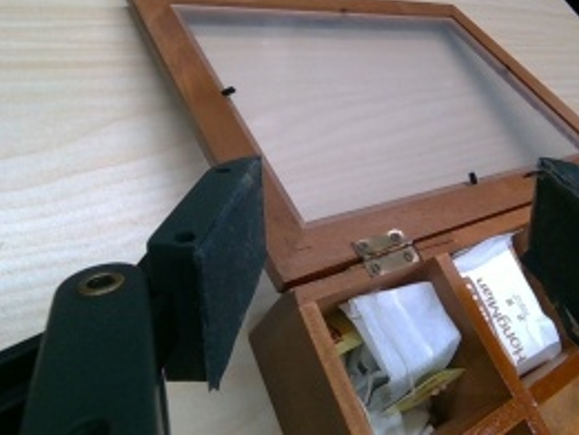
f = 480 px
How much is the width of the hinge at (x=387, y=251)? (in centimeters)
roughly 1.5cm
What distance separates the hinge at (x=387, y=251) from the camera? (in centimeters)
Roughly 18.1cm from the viewpoint.
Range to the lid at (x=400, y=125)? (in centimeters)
Depth: 30.8cm.
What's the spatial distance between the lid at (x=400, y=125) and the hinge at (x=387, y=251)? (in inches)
I'd say 5.6in.
